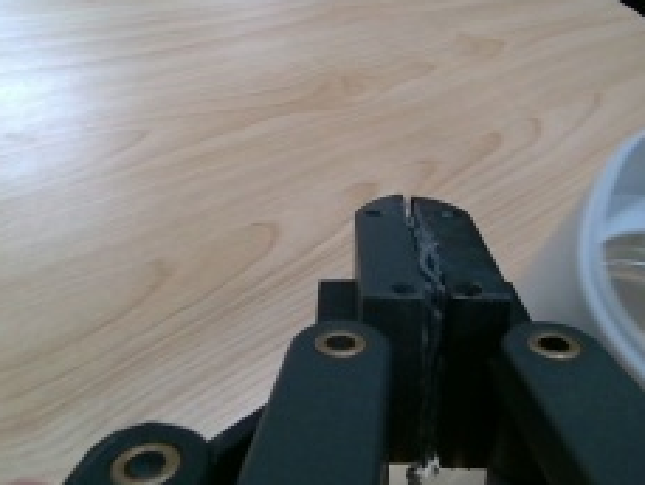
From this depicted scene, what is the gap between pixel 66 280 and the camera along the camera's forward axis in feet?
0.61

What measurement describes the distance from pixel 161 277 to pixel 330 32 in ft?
0.61

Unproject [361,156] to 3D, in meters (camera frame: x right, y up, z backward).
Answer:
(0.017, 0.036, -0.259)

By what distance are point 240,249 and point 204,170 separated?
4.0 centimetres

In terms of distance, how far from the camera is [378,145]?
0.879 feet

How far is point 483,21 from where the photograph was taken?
0.38 m

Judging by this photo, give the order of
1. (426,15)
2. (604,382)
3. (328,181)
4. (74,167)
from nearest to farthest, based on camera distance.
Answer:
(604,382) < (74,167) < (328,181) < (426,15)

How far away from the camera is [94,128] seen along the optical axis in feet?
0.77

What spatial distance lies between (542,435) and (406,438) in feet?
0.08

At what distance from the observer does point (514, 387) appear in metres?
0.07

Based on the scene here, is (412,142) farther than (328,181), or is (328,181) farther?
(412,142)

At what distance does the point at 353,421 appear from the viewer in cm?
6.3

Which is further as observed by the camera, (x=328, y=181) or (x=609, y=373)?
(x=328, y=181)

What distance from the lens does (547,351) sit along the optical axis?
74mm

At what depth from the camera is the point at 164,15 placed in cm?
29.9

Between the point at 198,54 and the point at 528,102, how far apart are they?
0.17m

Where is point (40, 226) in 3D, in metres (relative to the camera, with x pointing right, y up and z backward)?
(-0.089, 0.005, -0.198)

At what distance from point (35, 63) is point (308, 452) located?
243 mm

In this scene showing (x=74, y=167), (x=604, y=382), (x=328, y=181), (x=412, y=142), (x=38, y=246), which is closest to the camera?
(x=604, y=382)

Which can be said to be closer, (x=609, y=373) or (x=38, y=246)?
(x=609, y=373)

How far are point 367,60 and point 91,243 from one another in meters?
0.18

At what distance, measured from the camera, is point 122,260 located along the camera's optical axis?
19.6cm

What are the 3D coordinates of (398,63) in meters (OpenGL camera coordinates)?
(0.040, 0.094, -0.321)
